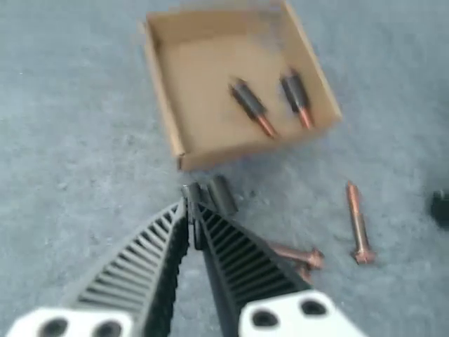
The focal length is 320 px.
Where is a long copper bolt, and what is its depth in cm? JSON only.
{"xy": [363, 255], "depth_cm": 27.7}
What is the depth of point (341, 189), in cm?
29.7
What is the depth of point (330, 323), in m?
0.070
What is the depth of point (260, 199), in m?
0.286
